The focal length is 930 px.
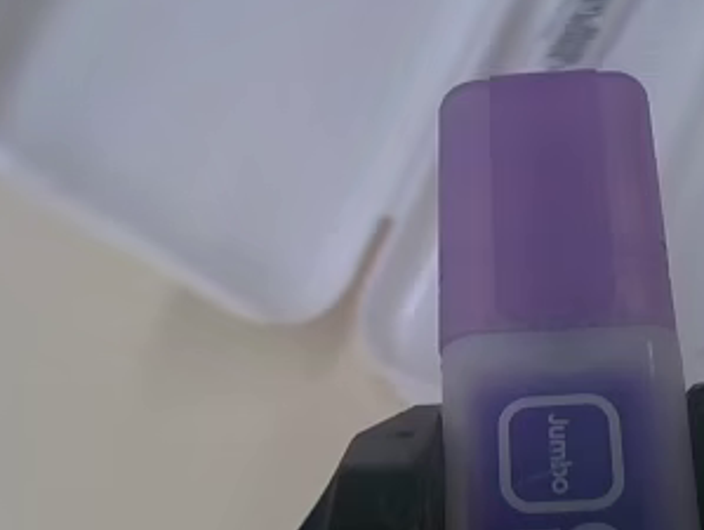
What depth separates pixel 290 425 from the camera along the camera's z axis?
209mm

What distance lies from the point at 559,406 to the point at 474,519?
0.51 inches

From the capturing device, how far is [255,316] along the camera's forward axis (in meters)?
0.184

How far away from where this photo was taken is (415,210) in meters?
0.214

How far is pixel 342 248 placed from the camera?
0.646 feet

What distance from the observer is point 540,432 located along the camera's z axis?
0.276 ft

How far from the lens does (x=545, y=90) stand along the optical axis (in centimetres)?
10.3

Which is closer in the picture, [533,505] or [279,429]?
[533,505]

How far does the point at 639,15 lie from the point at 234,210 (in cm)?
9.9

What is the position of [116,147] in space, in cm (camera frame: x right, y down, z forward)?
(-3.7, -1.9, 16.1)

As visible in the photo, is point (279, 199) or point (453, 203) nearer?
point (453, 203)

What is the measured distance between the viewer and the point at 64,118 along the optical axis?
6.09 inches

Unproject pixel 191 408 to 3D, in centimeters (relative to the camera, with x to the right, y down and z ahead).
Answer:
(-3.6, 3.3, 22.1)

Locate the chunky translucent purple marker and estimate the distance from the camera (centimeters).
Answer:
[559, 371], 8.7 centimeters

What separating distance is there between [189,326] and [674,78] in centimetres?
12.3

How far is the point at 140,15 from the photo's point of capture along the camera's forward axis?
0.161 m

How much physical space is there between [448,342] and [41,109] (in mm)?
86

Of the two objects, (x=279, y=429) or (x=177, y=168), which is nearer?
(x=177, y=168)
